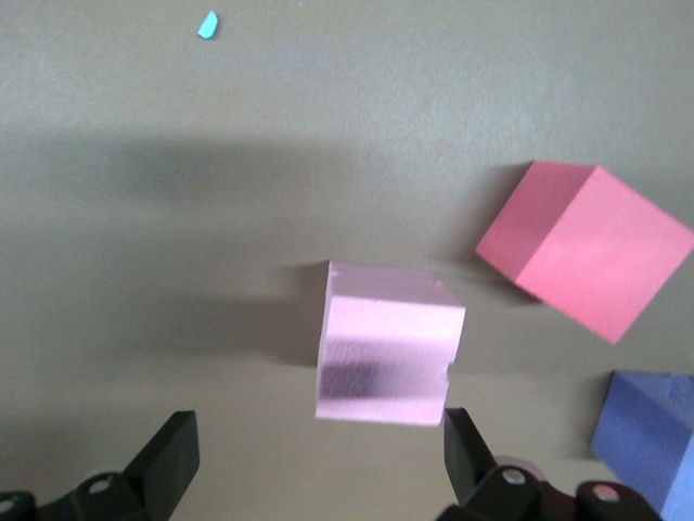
Before approaching the pink block @ (581, 241), how far must I move horizontally and vertically to be lined up, in cm?
11.2 cm to the right / 6.6 cm up

How much farther forward along the approach axis is the pink block @ (581, 241) than the fingertips, in cm?
Around 2.5 cm

